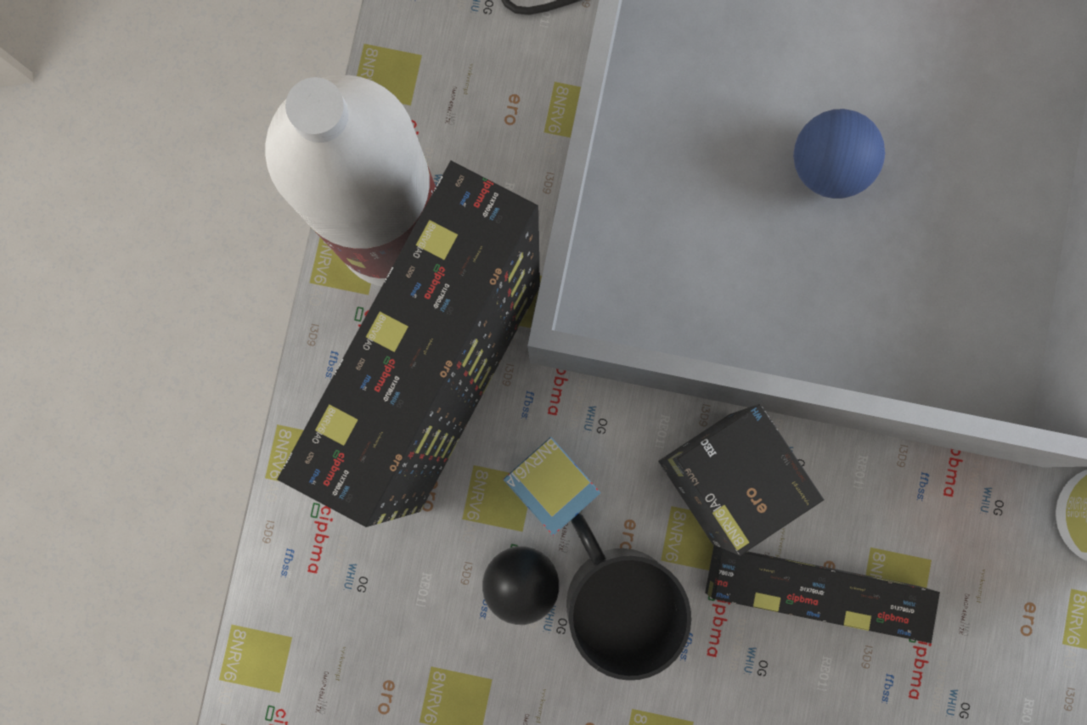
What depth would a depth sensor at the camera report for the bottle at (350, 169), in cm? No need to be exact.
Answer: 64 centimeters.
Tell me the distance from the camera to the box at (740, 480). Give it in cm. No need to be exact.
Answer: 77 centimeters.
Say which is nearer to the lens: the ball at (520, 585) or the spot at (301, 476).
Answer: The spot at (301, 476).
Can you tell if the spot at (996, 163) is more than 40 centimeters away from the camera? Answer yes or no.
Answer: Yes.
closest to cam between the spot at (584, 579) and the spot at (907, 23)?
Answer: The spot at (584, 579).
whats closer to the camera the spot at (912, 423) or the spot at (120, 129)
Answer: The spot at (912, 423).
